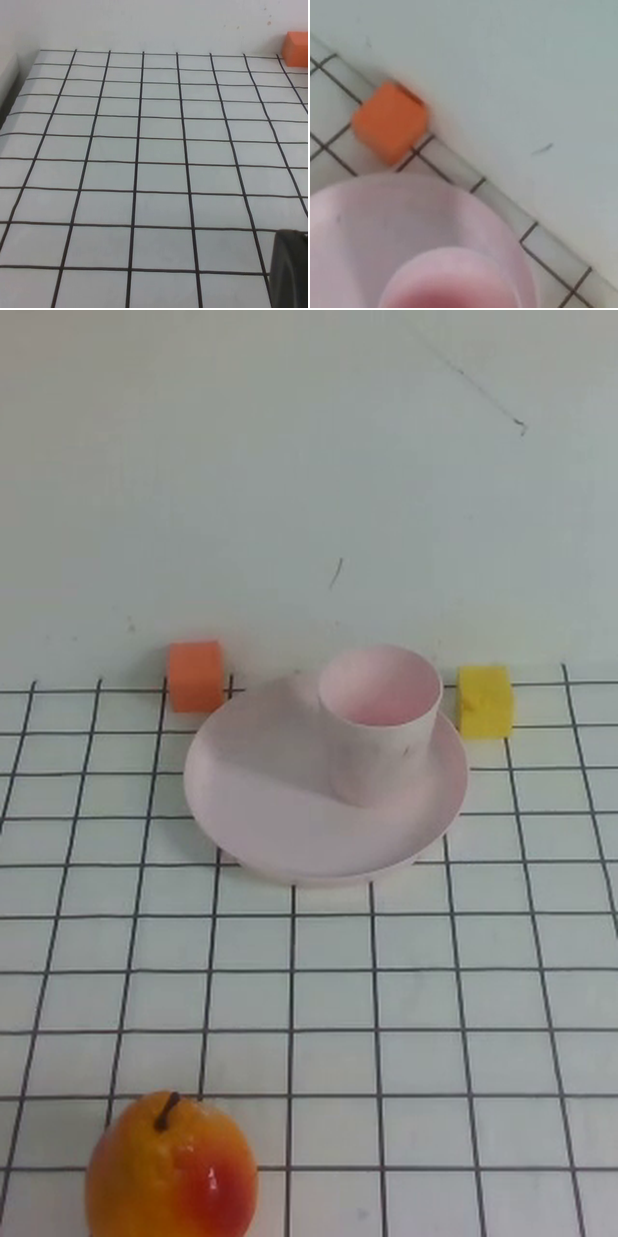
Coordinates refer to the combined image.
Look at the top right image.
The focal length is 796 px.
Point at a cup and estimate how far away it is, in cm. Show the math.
Position in the image: (446, 307)
Edges: (380, 301), (517, 301)
Size in pixels = 517 - 380 = 137 px
Actual size: about 8.8 cm
Depth = focal length * actual size / size in pixels = 796 * 8.8 / 137 = 51.1 cm
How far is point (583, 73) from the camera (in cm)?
40.9
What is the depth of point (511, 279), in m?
0.53
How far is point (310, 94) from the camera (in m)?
0.58
